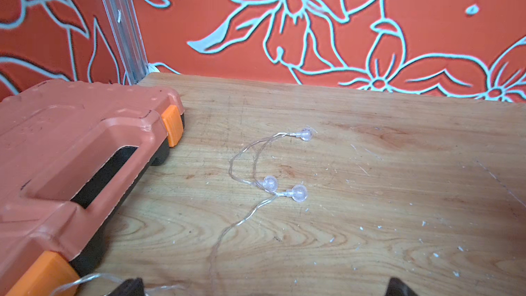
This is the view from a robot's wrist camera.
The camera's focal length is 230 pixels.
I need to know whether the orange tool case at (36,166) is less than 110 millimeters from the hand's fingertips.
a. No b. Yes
a. No

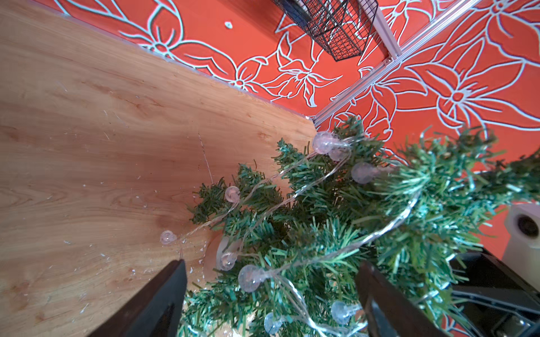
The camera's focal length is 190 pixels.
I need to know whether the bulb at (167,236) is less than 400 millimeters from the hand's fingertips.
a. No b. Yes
b. Yes

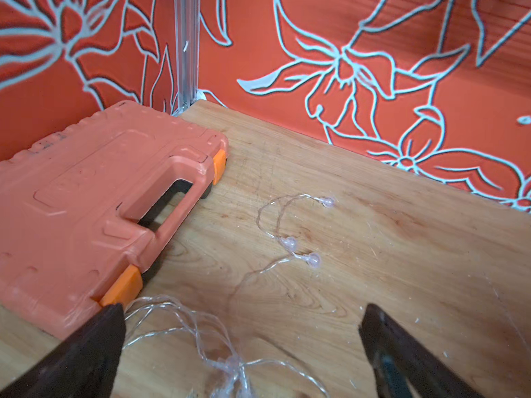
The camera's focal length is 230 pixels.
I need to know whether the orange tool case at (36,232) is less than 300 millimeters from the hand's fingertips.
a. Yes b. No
a. Yes

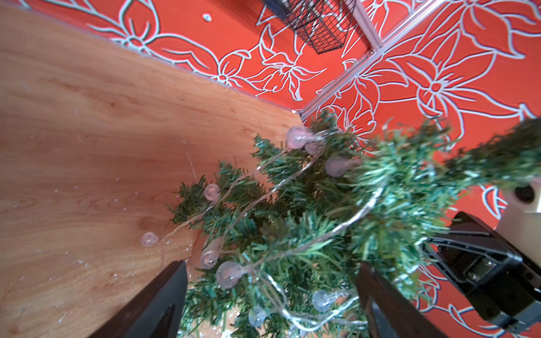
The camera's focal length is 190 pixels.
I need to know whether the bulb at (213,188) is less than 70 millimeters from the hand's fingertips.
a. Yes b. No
b. No

